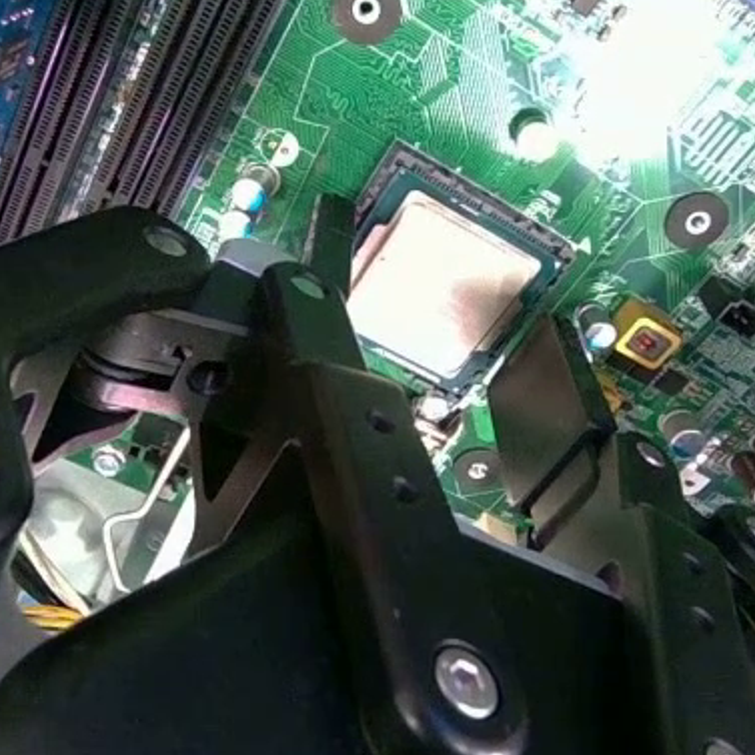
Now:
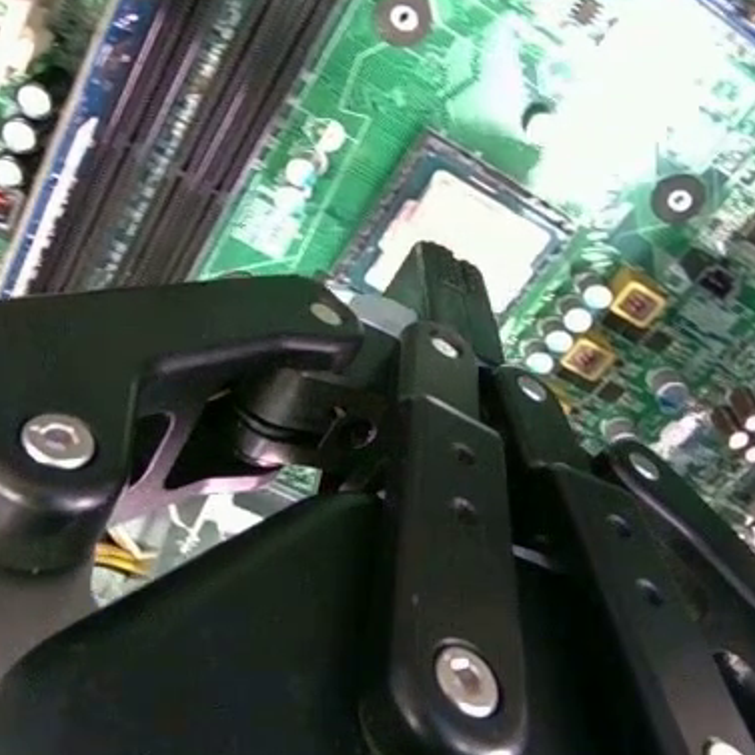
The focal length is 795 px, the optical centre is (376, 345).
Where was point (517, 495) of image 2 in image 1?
hidden
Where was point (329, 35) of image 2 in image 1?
[276, 30]
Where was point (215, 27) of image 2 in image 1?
[140, 21]
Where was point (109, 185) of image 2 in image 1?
[25, 208]
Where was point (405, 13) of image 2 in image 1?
[367, 3]
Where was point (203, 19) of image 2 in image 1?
[122, 12]
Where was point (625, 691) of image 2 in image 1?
on the gripper
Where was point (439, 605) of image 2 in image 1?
on the gripper
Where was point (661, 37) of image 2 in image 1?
[678, 29]
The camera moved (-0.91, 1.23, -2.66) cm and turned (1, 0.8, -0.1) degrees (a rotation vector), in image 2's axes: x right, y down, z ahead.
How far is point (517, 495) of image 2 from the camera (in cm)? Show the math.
Match in image 1: hidden, so can't triangulate
Estimated depth ≈ 10.5 cm
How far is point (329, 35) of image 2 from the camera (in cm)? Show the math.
Match in image 1: (276, 30)
Lens distortion: small
With the camera's turn undone = (276, 30) rotated by (-1, -0.8, 0.1) degrees = (266, 45)
Disparity in x = 266 - 329 = -63 px
Pixels from centre = 266 - 376 = -110 px
Depth = (focal length · move right - pixels from centre · move ahead) / disparity = (795 · (-0.91) - (-110) · (-2.66)) / (-63) = (-723.45 - 292.6) / (-63) = -1016.05 / (-63) = 16.1 cm
